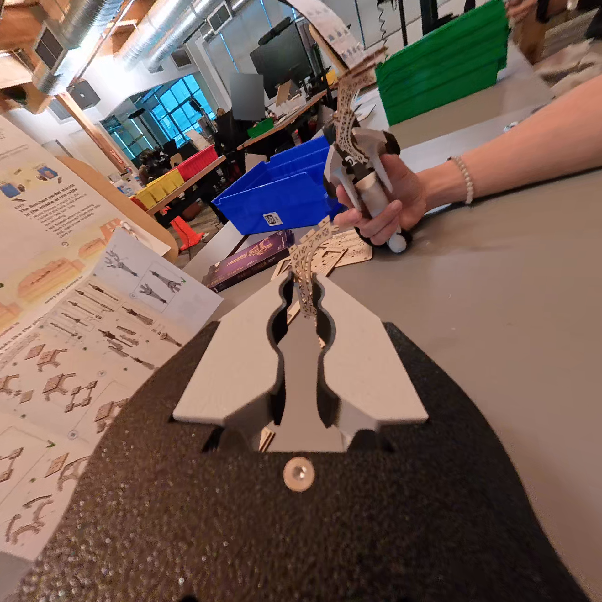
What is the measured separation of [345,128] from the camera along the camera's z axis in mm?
204

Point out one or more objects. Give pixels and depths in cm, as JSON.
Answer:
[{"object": "instruction sheet", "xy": [97, 342], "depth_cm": 33.3}, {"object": "wooden sheets", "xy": [345, 250], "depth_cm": 37.7}, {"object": "grey worktop", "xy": [488, 325], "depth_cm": 21.1}, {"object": "purple box", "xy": [247, 264], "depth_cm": 46.2}, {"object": "blue bin", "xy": [277, 195], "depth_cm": 47.2}]

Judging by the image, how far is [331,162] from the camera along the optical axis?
23.4cm

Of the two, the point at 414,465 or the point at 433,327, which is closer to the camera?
the point at 414,465

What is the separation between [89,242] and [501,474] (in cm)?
50.2

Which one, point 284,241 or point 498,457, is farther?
point 284,241

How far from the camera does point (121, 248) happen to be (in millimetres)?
341

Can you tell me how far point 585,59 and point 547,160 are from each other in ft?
2.790

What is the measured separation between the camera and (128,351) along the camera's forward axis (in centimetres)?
34.4

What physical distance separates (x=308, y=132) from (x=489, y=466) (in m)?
4.564

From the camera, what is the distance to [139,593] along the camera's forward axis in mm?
37

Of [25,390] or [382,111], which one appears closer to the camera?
[25,390]

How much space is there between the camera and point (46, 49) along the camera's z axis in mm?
3654

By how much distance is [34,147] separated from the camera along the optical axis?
0.376 m

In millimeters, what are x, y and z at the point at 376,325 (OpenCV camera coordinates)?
(28, 9, 95)

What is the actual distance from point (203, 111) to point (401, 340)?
489.4 cm

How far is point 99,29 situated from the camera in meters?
3.499

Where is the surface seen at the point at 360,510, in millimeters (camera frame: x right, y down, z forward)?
(11, 38, 45)
